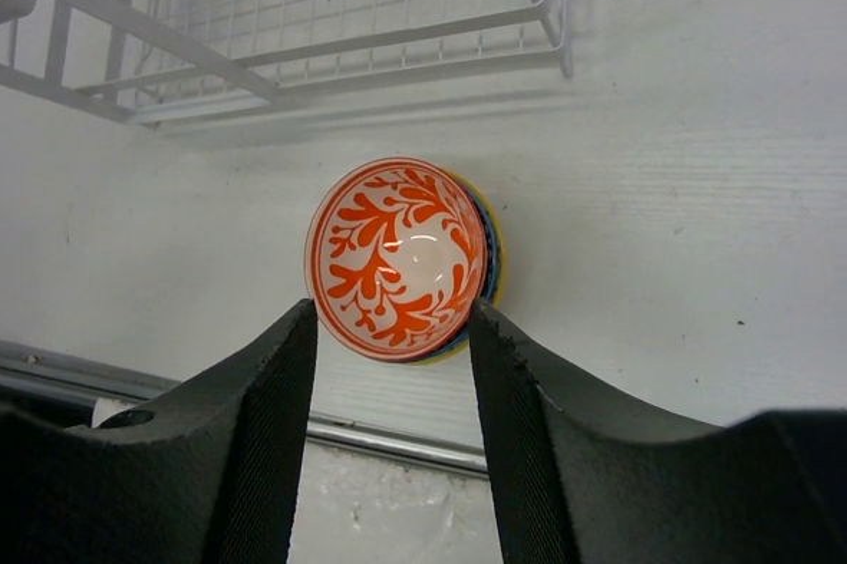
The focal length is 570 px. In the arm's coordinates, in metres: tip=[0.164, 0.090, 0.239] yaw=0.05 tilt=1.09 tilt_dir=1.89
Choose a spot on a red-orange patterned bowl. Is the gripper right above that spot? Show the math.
Red-orange patterned bowl: pixel (395, 247)
Spot straight below the gripper: (566, 306)
Gap right in the image ≈ -0.097 m
Gap up in the image ≈ 0.038 m
Image right, in the arm's axes = (cos(yaw), sin(yaw)) = (cos(0.05), sin(0.05)) = (0.999, 0.050)
Image up, in the arm's axes = (-sin(yaw), cos(yaw)) = (-0.050, 0.999)
Move = gap right × image right + gap up × image up = -0.097 × (0.999, 0.050) + 0.038 × (-0.050, 0.999) = (-0.099, 0.033) m
Goal = tip + move = (0.164, 0.090) + (-0.099, 0.033) = (0.065, 0.123) m
Distance to move = √((-0.099)² + 0.033²) = 0.104 m
Lined up (within 0.02 m)? 0.104 ≥ 0.02, so no
